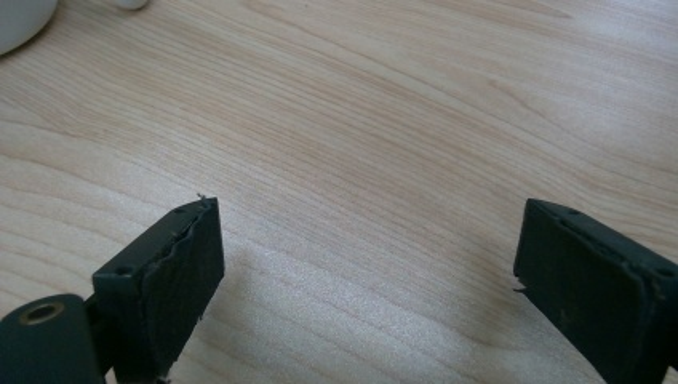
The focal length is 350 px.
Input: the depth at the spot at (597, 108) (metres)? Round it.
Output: 0.14 m
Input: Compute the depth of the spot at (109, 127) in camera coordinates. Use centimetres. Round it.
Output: 13 cm
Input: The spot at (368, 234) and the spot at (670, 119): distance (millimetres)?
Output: 131 mm
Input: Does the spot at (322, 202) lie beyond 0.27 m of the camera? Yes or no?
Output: no
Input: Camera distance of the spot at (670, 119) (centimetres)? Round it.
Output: 14 cm
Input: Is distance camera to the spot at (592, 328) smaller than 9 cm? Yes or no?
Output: yes
